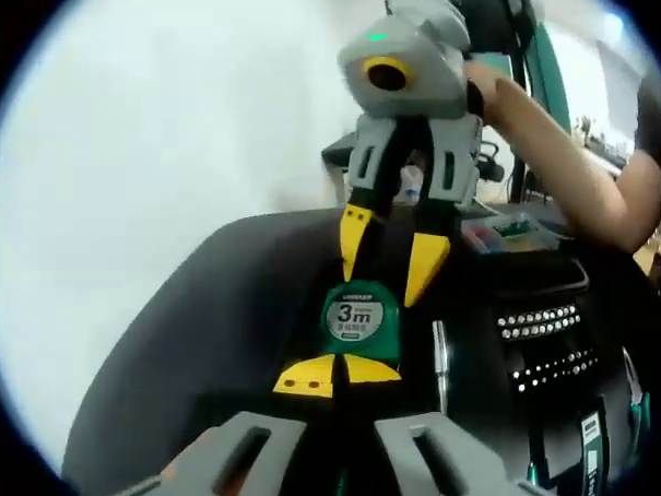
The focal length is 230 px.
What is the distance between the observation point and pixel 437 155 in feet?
0.417

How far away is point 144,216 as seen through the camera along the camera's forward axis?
24.6 cm

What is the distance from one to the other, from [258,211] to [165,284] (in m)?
0.317

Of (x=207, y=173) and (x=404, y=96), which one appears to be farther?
(x=207, y=173)

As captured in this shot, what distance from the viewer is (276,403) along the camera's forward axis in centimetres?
6.3

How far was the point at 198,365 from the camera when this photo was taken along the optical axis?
140 mm

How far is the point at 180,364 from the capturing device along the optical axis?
0.142m

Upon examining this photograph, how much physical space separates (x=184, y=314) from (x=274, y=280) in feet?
0.349

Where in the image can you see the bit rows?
[538, 320]

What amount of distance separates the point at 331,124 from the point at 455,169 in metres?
1.059

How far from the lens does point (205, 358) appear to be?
5.70 inches

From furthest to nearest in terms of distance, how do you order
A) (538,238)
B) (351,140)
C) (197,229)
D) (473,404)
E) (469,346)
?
1. (351,140)
2. (197,229)
3. (538,238)
4. (469,346)
5. (473,404)

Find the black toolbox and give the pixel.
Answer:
(555, 351)

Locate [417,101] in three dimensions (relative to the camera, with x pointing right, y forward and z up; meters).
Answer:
(0.052, 0.114, 0.090)

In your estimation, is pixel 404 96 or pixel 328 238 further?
pixel 328 238

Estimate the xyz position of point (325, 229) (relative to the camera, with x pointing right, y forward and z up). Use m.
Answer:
(-0.007, 0.281, 0.022)

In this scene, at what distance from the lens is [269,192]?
583 mm

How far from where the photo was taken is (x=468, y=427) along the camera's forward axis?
0.067 metres

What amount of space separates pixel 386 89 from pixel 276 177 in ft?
1.797
